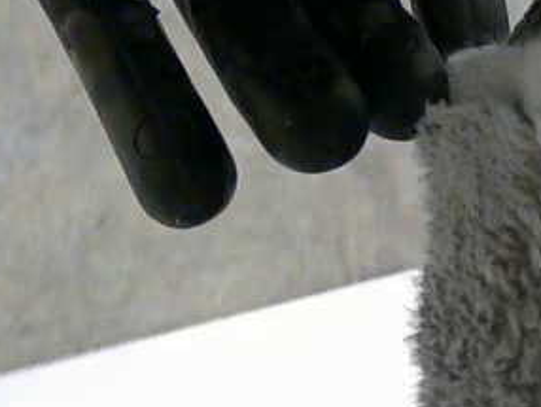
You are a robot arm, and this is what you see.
(1) What's the distance to the spot at (114, 224) from the camera position? Roughly is fine.
Solution: 613 millimetres, roughly.
(2) Give the depth of the spot at (152, 292) relative to the camera. Roughly is fine.
Solution: Close to 630 millimetres.
(3) Estimate the camera's range to the spot at (69, 389). Roughly is fine.
Solution: I'd say 568 millimetres.
(4) depth of the spot at (366, 402)
Roughly is fine.
Solution: Roughly 509 millimetres.
(5) Find the real distance, not the image one, between the spot at (69, 389) and the spot at (366, 402). Roughly is fine.
Solution: Around 217 millimetres, point to point.
(6) What's the camera's distance to the spot at (335, 394)? Roughly is fine.
Solution: It's about 521 millimetres away.
(7) Work out how far the spot at (210, 315) is from the camera's viewpoint. Roughly is fine.
Solution: Somewhere near 647 millimetres.
(8) Checking: how far is the spot at (263, 233) from my camera right now? Roughly is fine.
Solution: Looks like 656 millimetres.
